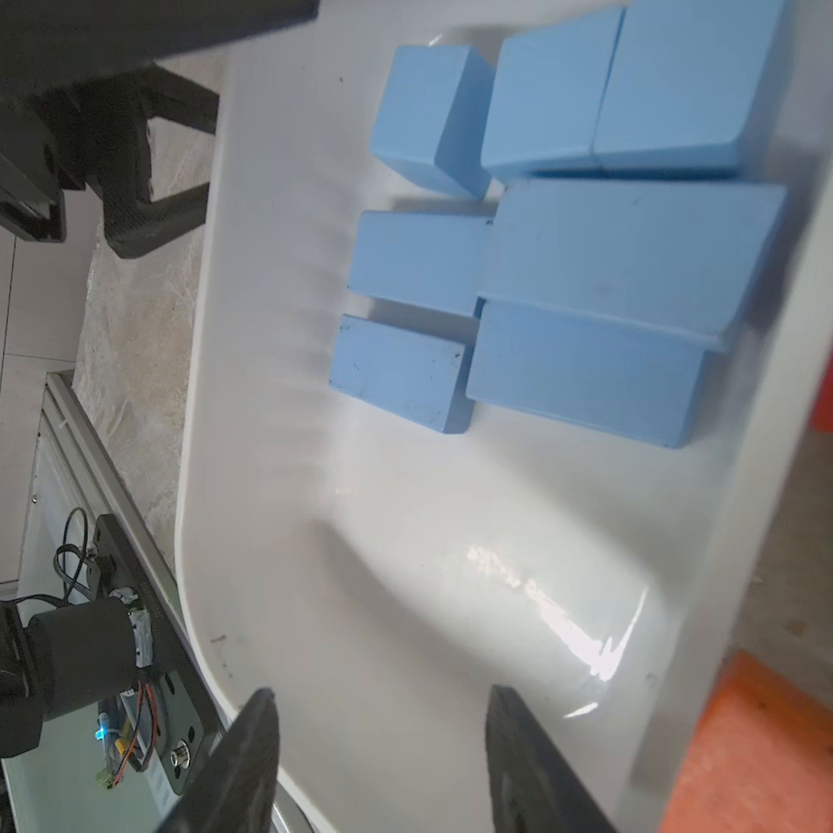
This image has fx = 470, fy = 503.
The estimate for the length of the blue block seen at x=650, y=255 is 63mm.
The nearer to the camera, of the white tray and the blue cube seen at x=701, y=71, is the blue cube.
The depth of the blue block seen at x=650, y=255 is 107mm.
